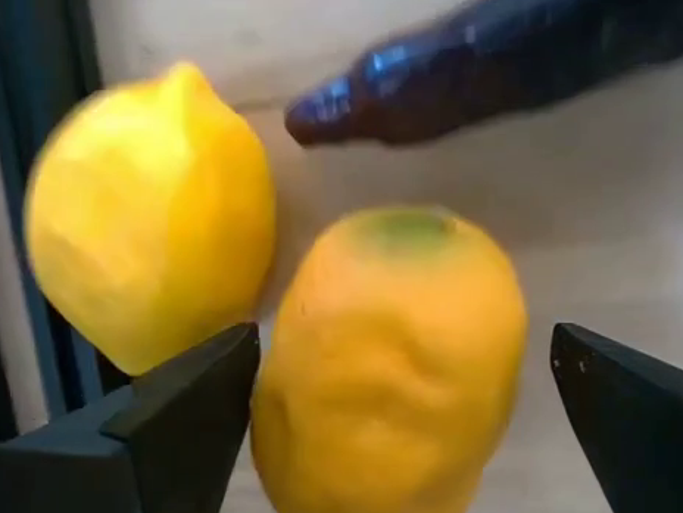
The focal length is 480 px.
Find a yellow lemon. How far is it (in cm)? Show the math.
Location: (152, 215)
Edges: (35, 277), (266, 156)
Size in pixels = √((266 − 35)² + (277 − 156)²) = 261 px
Real size ≈ 5.6 cm
Distance from the camera = focal length × real size ÷ size in pixels = 480 × 5.6 ÷ 261 = 10.3 cm
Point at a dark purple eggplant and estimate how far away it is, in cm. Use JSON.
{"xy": [512, 62], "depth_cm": 9.6}
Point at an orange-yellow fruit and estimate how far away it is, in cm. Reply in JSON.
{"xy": [386, 386], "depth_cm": 8.0}
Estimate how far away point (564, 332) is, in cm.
10.2
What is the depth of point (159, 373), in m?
0.078
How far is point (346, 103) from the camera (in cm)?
10.4
